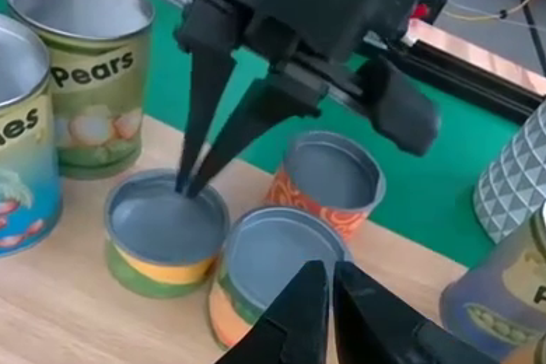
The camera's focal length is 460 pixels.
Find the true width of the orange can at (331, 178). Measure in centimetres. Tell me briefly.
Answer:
In reality, the orange can at (331, 178) is 5.8 centimetres wide.
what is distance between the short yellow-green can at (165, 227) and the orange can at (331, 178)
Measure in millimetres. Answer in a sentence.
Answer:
The direct distance between the short yellow-green can at (165, 227) and the orange can at (331, 178) works out to 99 millimetres.
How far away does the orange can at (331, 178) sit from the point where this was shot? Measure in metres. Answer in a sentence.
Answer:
Relative to the camera, the orange can at (331, 178) sits at a depth of 0.271 metres.
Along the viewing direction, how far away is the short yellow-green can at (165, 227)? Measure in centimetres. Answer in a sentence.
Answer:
In this image, the depth of the short yellow-green can at (165, 227) is roughly 24.0 centimetres.
